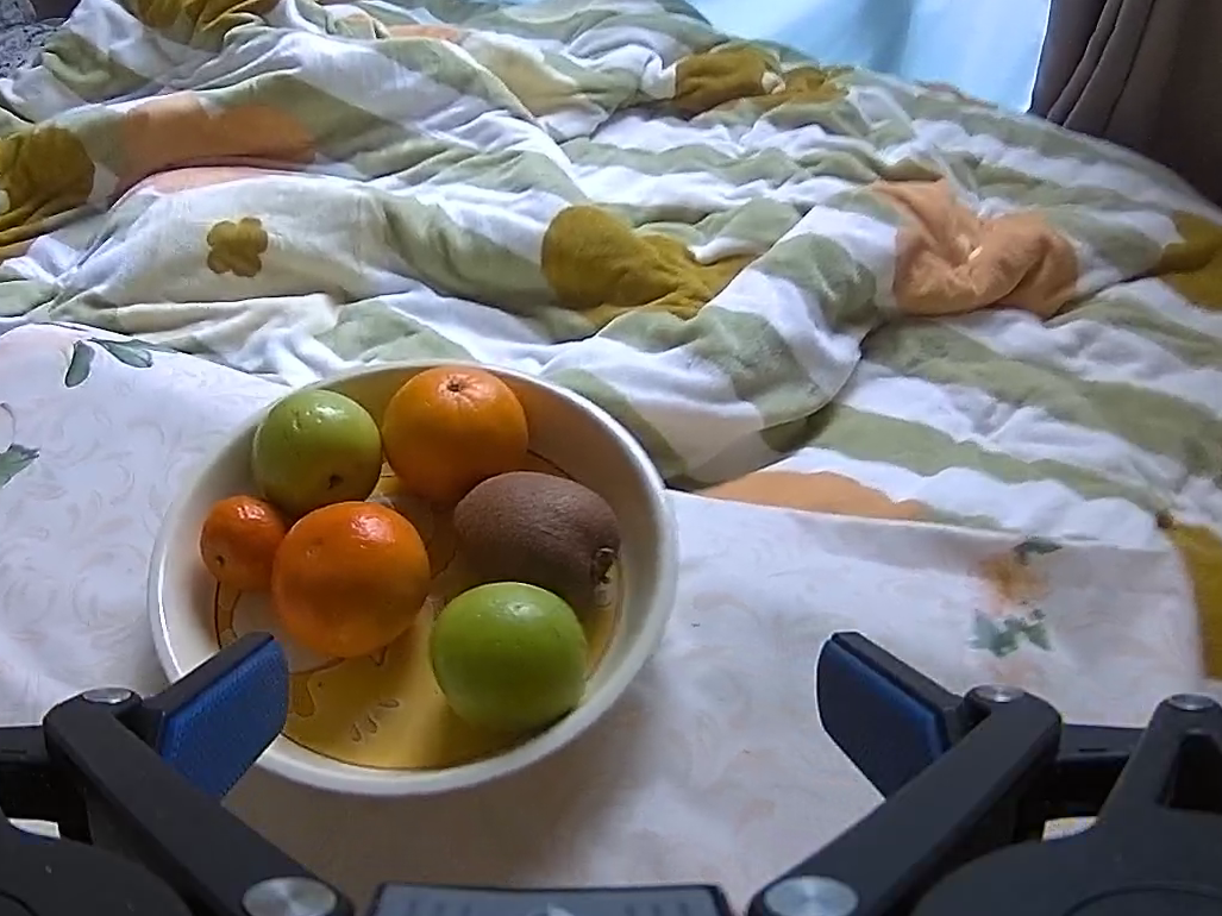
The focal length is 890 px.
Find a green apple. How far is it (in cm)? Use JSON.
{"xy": [319, 446], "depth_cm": 32.8}
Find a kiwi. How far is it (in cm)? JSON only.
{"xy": [524, 526], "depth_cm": 30.6}
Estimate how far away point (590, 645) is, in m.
0.312
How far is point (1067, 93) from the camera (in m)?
1.068
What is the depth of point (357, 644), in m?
0.293
